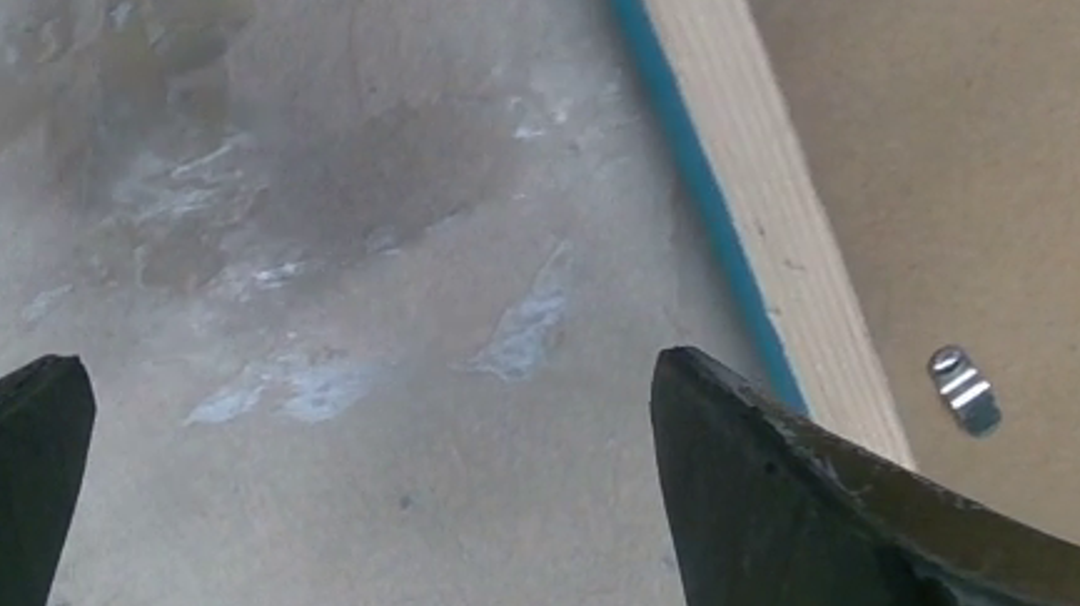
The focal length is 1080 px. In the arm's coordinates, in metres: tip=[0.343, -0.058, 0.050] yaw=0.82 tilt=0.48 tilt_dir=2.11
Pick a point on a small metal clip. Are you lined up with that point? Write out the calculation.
Small metal clip: at (959, 380)
Spot straight below the gripper: (350, 260)
Gap right in the image: about 0.115 m
Gap up in the image: about -0.029 m
Image right, in the arm's axes = (cos(yaw), sin(yaw)) = (cos(0.82), sin(0.82)) = (0.682, 0.731)
Image up, in the arm's axes = (-sin(yaw), cos(yaw)) = (-0.731, 0.682)
Move = gap right * image right + gap up * image up = 0.115 * (0.682, 0.731) + (-0.029) * (-0.731, 0.682) = (0.100, 0.064) m
New position = tip + move = (0.343, -0.058) + (0.100, 0.064) = (0.443, 0.006) m
Length of the move = sqrt(0.100^2 + 0.064^2) = 0.119 m
Lined up (within 0.02 m)? 0.119 >= 0.02, so no
